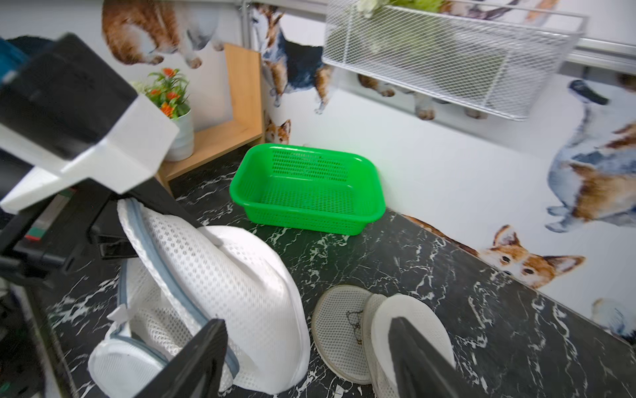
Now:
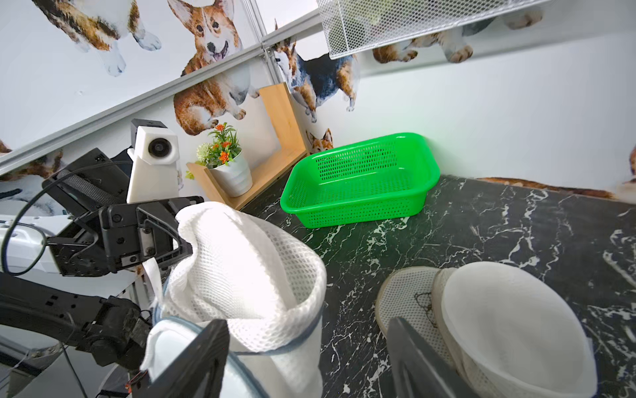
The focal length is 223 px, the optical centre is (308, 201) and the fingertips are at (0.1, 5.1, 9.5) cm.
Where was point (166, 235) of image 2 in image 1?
[115, 248]
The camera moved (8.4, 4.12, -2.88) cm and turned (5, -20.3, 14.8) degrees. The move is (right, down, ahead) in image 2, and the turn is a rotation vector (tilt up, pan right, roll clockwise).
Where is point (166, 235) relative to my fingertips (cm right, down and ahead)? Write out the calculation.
Match in image 1: (115, 248)
Lens distortion: small
With the camera's turn undone = (115, 248) rotated by (-5, 20.3, -14.8) degrees = (237, 289)
Parallax in x = 237 - 166 = 71 px
Pixels from centre = 237 - 308 = -71 px
Depth = (focal length * move right - pixels from centre * move ahead) / parallax = (223 * 8.4 - (-71) * (-2.88)) / 71 = (1873.2 - 204.48) / 71 = 1668.72 / 71 = 23.5 cm
Right of the camera ≈ -15.0 cm
Down from the camera ≈ 3.3 cm
Offset = (right, down, depth) - fingertips = (-15.0, 3.3, 23.5) - (0.1, 5.1, 9.5) = (-15.1, -1.8, 14.0) cm
Is that point where the fingertips would close? no
